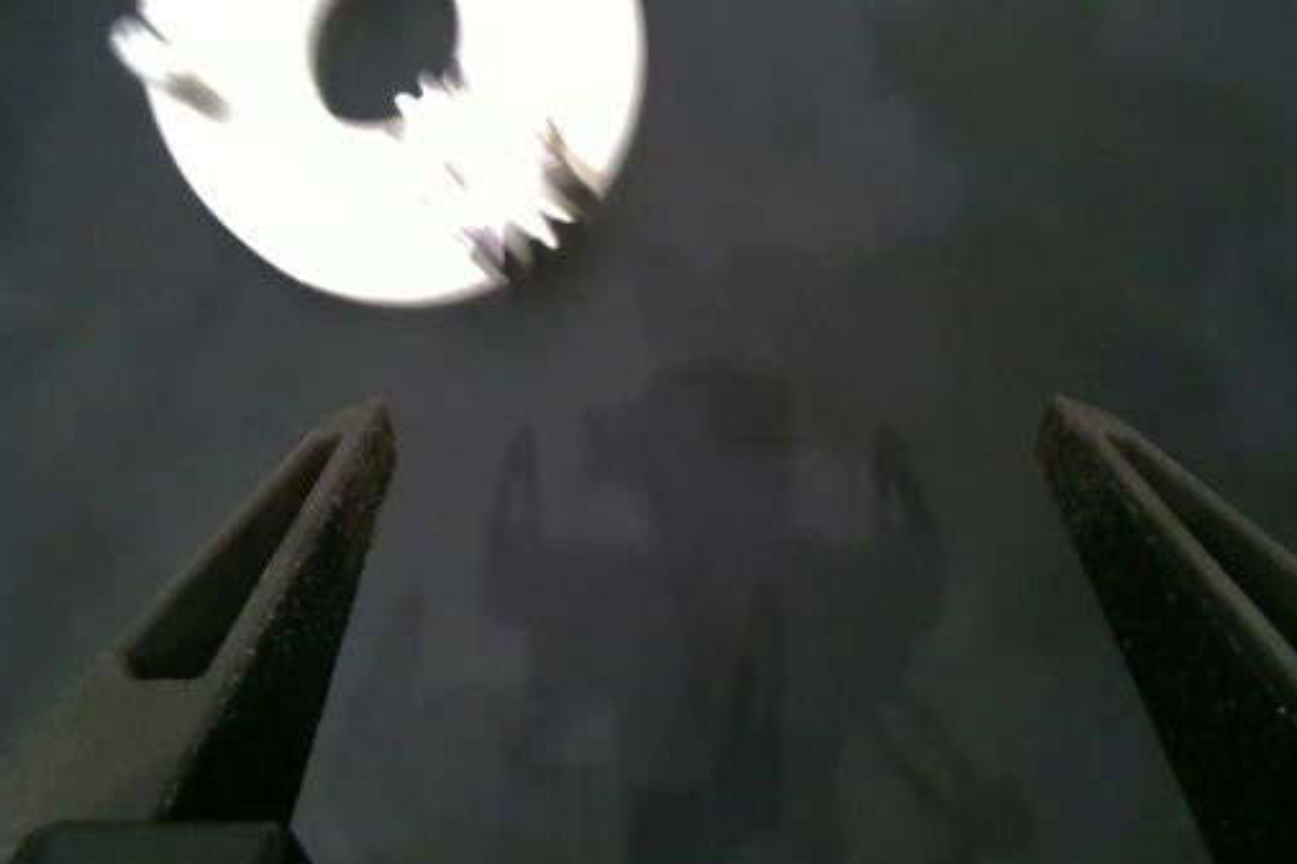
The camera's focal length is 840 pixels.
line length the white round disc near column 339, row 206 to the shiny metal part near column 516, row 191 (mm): 55
